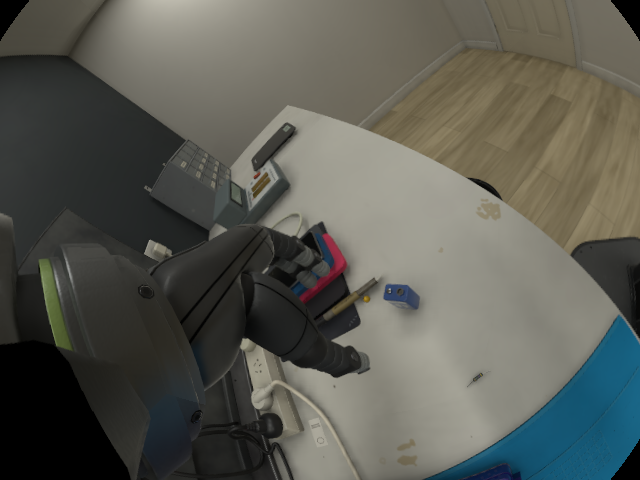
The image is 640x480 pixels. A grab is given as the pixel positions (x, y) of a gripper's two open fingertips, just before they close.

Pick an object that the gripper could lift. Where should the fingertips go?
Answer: [[400, 316], [407, 281]]

